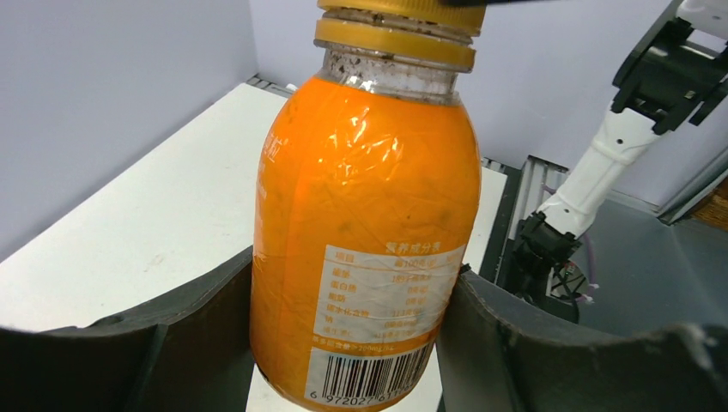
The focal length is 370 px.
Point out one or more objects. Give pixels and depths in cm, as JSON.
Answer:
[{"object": "orange bottle", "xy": [364, 197], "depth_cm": 8.0}]

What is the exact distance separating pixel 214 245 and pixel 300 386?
0.590 metres

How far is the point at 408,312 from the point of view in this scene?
0.093 metres

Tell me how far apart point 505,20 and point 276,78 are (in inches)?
23.88

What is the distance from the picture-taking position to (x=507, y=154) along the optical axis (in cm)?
86.7

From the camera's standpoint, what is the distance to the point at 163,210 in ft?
2.224

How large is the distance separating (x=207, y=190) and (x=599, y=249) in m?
0.761

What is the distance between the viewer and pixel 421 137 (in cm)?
8.1

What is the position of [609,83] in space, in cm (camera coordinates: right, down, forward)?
(45.5, -23.3, 67.5)

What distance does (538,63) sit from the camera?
707 mm

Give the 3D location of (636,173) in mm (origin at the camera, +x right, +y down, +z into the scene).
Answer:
(572, -77, 765)

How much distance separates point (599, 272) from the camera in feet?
2.185

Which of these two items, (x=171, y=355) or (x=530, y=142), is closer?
(x=171, y=355)

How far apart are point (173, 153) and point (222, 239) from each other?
0.261 meters

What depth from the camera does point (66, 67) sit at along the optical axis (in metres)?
0.572

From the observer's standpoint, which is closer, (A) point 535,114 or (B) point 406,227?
(B) point 406,227

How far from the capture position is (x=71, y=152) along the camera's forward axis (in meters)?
0.631

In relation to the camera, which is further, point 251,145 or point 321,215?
point 251,145
